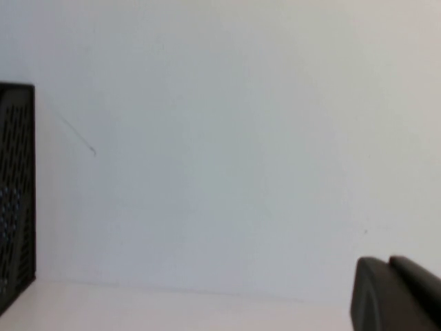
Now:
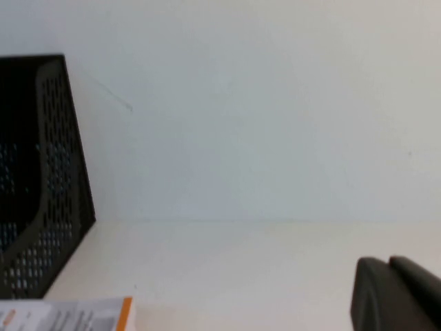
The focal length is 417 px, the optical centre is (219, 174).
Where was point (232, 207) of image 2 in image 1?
[186, 269]
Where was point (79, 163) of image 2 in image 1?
[29, 206]
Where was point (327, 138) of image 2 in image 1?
[288, 205]
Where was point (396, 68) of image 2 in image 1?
[355, 145]
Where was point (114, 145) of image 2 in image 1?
[69, 191]
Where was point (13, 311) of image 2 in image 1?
out of view
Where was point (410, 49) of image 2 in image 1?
[368, 129]
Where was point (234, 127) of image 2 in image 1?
[197, 185]
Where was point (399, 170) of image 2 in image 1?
[355, 246]
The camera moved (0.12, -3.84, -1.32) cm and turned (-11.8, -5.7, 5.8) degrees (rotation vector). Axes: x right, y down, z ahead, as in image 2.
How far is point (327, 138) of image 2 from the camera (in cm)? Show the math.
Same point in image 1: (288, 205)
Lens distortion: small
Without the rotation = (288, 205) rotated by (11.8, 5.7, -5.8) degrees = (331, 109)
Disparity in y = 109 - 138 = -29 px
Pixels from centre = 109 - 174 = -65 px
Depth = (focal length * move down - pixels from centre * move ahead) / disparity = (417 * (-3.84) - (-65) * (-1.32)) / (-29) = (-1601.28 - 85.8) / (-29) = -1687.08 / (-29) = 58.2 cm
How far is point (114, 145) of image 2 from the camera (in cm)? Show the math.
Same point in image 1: (69, 191)
Lens distortion: small
Without the rotation = (69, 191) rotated by (11.8, 5.7, -5.8) degrees = (111, 118)
Disparity in y = 118 - 145 = -27 px
Pixels from centre = 118 - 174 = -56 px
Depth = (focal length * move down - pixels from centre * move ahead) / disparity = (417 * (-3.84) - (-56) * (-1.32)) / (-27) = (-1601.28 - 73.92) / (-27) = -1675.2 / (-27) = 62.0 cm
